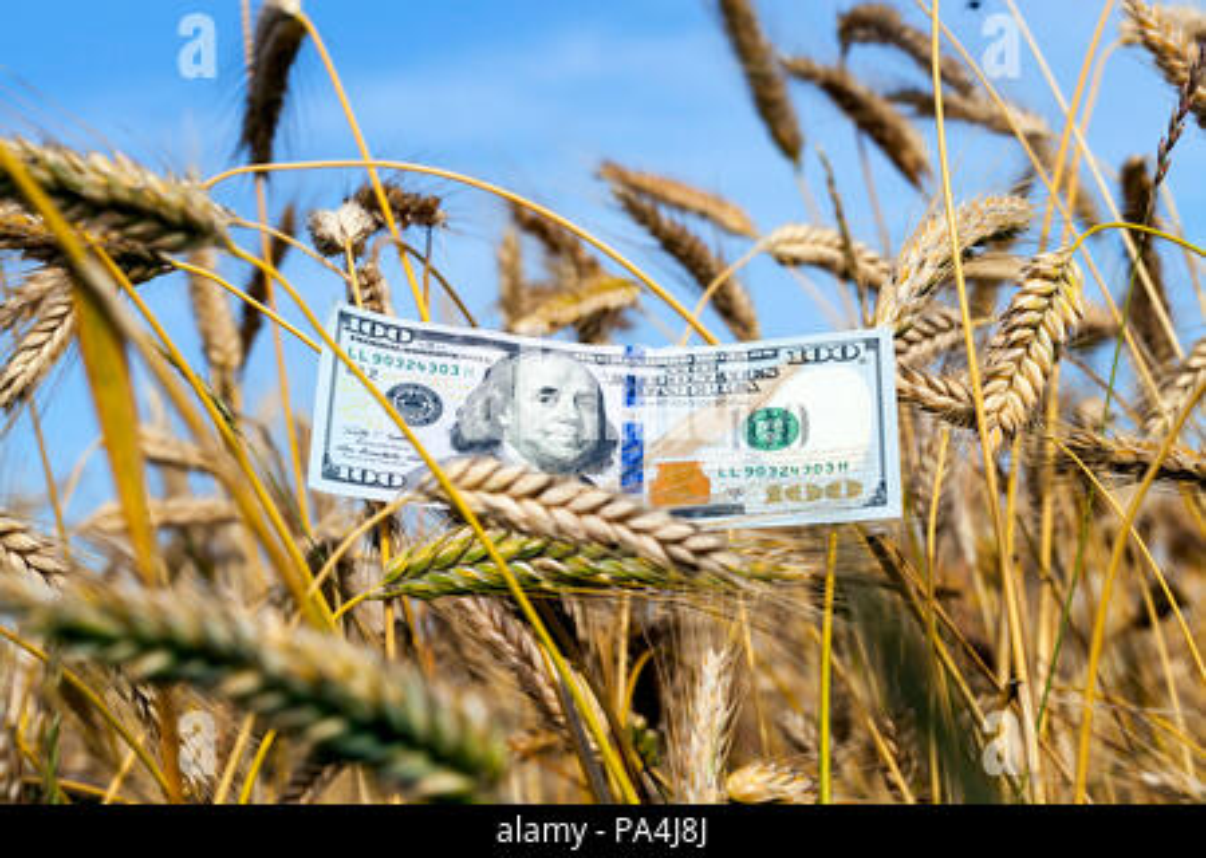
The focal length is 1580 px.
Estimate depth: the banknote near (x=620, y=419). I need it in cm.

44.5

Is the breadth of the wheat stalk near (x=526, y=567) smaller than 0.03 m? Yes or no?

Yes

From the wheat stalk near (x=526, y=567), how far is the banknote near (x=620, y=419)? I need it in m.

0.079

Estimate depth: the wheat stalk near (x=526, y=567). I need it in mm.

378

